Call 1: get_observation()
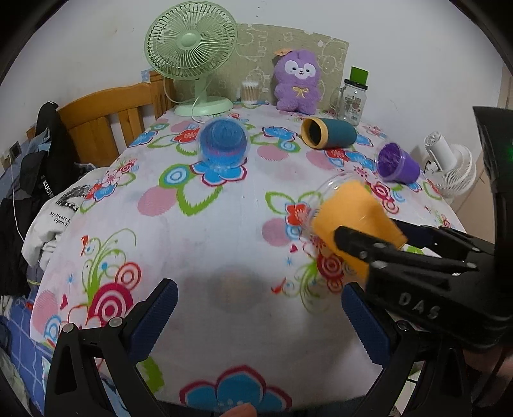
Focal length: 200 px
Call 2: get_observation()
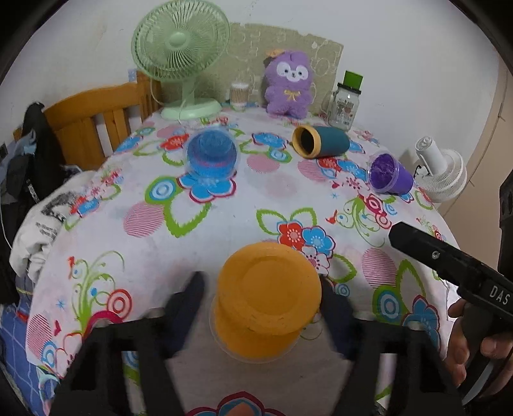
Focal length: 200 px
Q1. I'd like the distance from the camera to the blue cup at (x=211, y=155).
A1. around 11.2 inches

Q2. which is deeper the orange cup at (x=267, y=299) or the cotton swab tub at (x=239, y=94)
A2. the cotton swab tub

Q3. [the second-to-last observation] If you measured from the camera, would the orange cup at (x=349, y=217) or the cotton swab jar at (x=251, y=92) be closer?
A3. the orange cup

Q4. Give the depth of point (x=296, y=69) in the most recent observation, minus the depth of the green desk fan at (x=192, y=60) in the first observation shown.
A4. 4.3 inches

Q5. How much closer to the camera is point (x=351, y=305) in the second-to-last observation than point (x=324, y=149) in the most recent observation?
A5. 8.9 inches

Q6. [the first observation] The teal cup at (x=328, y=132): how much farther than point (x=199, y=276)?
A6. around 5.6 inches

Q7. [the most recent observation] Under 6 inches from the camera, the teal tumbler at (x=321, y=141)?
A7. no

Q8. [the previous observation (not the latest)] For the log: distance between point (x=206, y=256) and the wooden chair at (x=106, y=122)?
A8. around 30.4 inches

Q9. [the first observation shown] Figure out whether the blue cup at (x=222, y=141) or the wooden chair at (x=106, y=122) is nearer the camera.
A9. the blue cup

